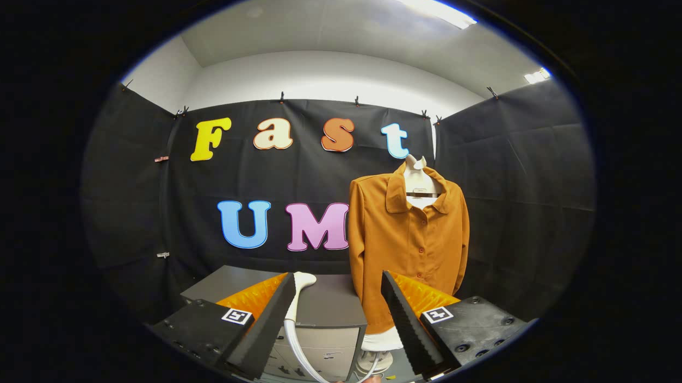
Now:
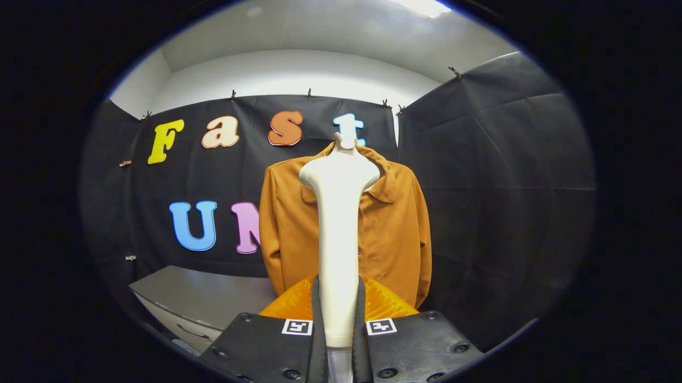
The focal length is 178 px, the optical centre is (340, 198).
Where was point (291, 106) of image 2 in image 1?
[341, 113]
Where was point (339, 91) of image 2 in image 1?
[382, 99]
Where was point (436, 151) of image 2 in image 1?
[471, 165]
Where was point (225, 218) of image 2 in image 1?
[278, 218]
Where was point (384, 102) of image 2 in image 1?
[423, 113]
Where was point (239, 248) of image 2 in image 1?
[290, 246]
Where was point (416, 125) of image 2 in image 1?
[454, 138]
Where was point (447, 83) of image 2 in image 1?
[484, 102]
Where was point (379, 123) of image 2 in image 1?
[419, 133]
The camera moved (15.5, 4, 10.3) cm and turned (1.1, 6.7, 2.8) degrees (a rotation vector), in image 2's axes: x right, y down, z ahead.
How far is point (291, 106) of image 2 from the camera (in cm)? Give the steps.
Match in image 1: (341, 113)
Lens distortion: too large to triangulate
Depth by eye ≈ 90.6 cm
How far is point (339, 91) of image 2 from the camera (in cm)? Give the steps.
Match in image 1: (382, 99)
Lens distortion: too large to triangulate
Depth by eye ≈ 103.2 cm
